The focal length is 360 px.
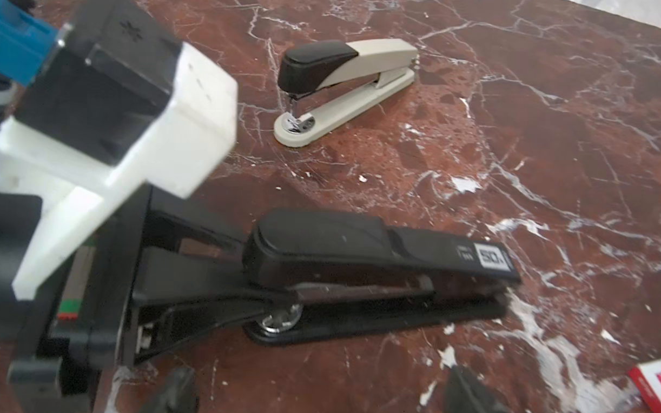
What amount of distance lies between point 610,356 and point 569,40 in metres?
0.344

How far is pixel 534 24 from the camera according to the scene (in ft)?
1.420

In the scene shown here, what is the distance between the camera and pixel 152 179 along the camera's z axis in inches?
3.92

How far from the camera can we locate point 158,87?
8.5 centimetres

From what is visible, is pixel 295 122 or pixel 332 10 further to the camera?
pixel 332 10

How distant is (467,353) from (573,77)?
12.12 inches

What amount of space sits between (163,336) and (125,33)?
132 millimetres

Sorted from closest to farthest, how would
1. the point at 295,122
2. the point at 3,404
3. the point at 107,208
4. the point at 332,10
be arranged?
the point at 107,208, the point at 3,404, the point at 295,122, the point at 332,10

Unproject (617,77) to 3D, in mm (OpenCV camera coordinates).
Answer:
(292, -125, 375)

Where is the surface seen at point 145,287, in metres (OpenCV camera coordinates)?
(-0.067, 0.027, 0.132)

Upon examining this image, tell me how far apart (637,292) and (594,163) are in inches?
4.20

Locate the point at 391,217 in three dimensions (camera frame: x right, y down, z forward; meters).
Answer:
(0.042, 0.006, 0.264)

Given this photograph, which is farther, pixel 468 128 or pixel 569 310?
pixel 468 128

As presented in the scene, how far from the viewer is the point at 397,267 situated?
17.4cm

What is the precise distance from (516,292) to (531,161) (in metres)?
0.117

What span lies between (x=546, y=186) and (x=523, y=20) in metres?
0.260

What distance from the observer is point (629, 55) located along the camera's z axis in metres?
0.400

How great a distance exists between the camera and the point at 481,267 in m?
0.194

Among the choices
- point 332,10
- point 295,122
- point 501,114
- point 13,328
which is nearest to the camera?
point 13,328

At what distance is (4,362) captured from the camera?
197 mm

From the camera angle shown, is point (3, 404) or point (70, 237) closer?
point (70, 237)

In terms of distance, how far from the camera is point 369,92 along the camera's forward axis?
1.091ft

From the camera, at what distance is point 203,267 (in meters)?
0.154
